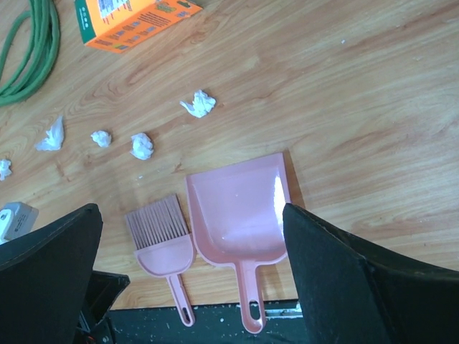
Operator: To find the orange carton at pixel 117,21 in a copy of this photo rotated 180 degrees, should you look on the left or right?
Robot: Right.
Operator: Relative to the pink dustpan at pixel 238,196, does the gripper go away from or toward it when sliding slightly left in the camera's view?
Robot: Away from.
